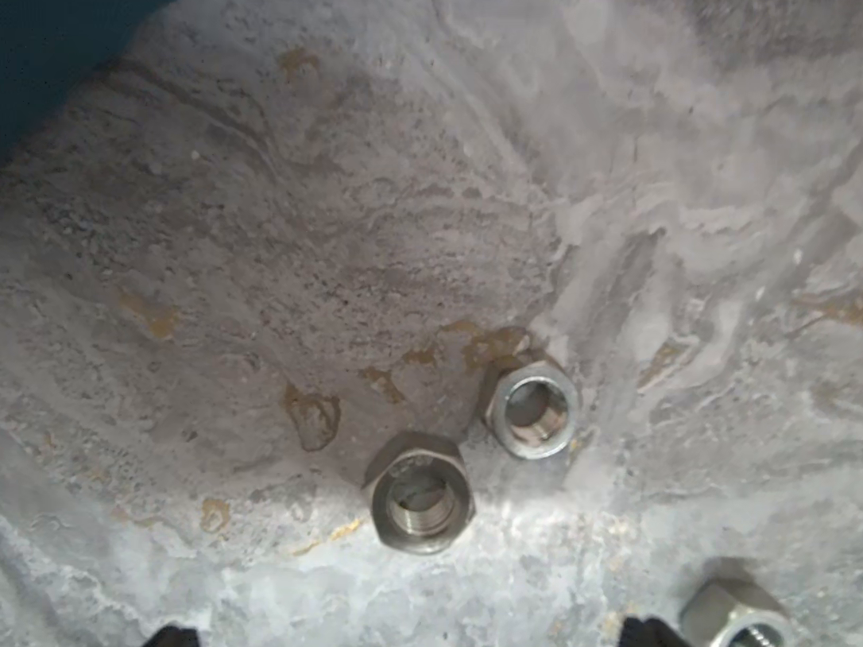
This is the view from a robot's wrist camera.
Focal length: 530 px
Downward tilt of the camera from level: 79 deg
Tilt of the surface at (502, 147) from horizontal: 0 deg
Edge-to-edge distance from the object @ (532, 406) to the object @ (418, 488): 9 mm
